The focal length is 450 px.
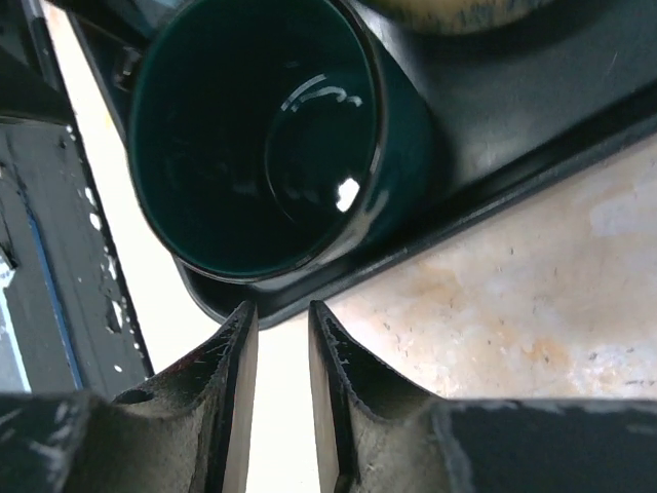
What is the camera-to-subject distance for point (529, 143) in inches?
6.76

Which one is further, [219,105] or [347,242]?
[219,105]

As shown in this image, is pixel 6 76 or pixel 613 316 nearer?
pixel 6 76

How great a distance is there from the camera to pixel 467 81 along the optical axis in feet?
0.589

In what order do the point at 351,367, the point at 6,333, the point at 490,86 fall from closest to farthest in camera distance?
the point at 351,367, the point at 490,86, the point at 6,333

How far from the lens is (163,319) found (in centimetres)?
25.6

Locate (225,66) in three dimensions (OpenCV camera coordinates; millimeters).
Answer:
(-37, -65, 157)

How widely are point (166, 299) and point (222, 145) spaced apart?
0.390ft

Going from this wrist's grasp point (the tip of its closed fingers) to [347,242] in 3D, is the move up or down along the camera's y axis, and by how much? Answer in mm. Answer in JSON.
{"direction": "up", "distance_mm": 23}

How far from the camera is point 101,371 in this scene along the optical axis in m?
0.279

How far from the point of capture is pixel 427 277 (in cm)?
19.3

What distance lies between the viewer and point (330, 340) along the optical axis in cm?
10.6

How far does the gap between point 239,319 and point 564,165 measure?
12.2 cm

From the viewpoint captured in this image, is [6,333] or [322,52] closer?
[322,52]

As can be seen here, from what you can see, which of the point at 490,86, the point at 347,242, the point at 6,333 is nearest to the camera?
the point at 347,242

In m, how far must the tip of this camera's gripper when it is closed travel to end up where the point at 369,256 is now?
0.053

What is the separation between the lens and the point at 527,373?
18.0 cm

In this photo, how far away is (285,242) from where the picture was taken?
0.586 ft

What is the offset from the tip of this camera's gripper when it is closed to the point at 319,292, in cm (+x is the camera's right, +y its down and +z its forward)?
(1.1, -0.1, 5.0)

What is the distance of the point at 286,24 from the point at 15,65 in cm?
9.8

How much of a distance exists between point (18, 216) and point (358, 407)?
32.4cm

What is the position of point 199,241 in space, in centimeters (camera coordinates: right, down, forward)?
(-4.2, -0.2, 14.2)

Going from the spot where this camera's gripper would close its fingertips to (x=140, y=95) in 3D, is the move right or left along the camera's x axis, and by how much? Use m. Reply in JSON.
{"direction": "left", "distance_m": 0.045}

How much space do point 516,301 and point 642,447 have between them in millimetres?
155

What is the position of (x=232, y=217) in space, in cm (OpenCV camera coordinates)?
(-3.7, -1.1, 16.8)

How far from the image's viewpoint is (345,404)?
71mm

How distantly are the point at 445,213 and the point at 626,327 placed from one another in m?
0.075
